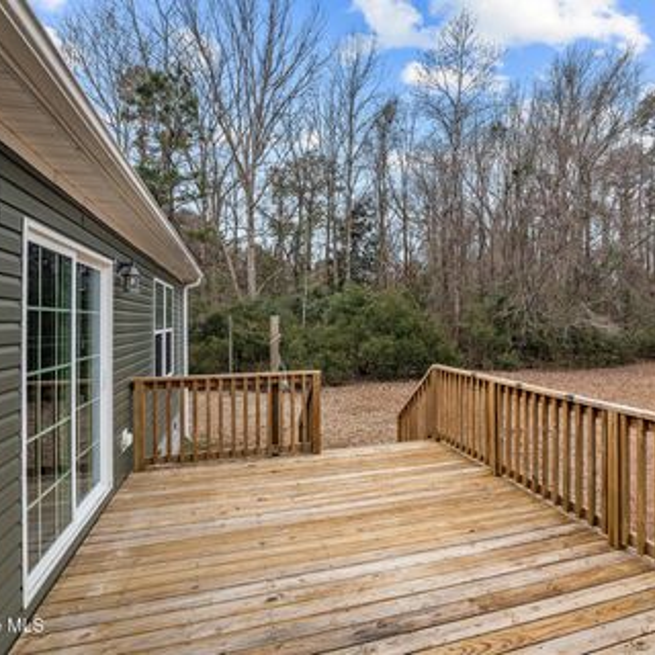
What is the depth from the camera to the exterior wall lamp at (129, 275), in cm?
428.9
